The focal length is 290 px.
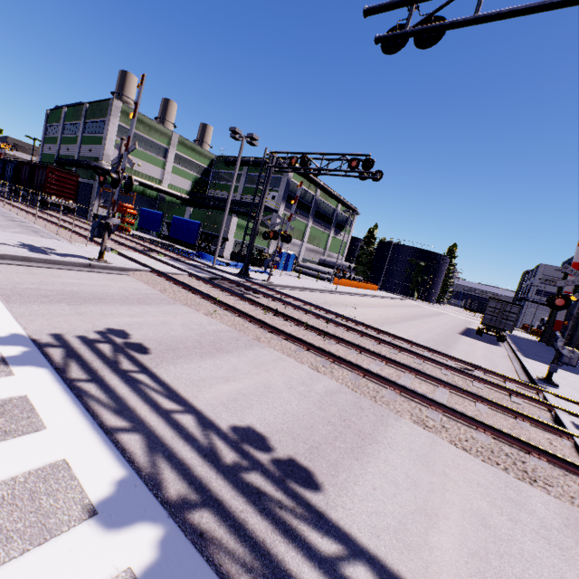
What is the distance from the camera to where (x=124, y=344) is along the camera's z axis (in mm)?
6004

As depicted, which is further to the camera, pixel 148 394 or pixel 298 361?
pixel 298 361

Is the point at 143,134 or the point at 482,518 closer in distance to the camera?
the point at 482,518

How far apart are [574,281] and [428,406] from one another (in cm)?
1068

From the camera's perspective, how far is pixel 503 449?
5656mm

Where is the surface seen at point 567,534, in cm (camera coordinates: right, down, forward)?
(381, 335, 397)

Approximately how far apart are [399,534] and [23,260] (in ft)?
42.0

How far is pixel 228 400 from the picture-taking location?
498 centimetres

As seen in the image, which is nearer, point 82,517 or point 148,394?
point 82,517

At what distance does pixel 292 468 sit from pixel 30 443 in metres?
2.99

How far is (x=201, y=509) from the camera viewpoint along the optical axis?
2.90m

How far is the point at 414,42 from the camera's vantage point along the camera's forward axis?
22.2ft

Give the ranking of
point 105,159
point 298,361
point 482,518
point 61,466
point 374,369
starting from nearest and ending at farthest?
point 61,466, point 482,518, point 298,361, point 374,369, point 105,159

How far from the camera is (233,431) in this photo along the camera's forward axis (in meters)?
4.20

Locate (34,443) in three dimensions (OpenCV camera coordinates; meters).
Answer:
(-2.75, 1.67, 3.13)

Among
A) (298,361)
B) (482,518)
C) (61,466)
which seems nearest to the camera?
(61,466)

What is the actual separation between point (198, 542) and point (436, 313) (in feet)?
149

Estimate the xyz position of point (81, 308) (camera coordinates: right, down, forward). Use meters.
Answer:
(-5.26, 0.47, 7.34)

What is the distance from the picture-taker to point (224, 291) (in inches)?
546

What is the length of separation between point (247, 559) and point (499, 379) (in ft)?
40.6

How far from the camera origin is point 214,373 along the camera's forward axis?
229 inches

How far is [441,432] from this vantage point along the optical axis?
583 cm

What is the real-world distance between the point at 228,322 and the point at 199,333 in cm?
165
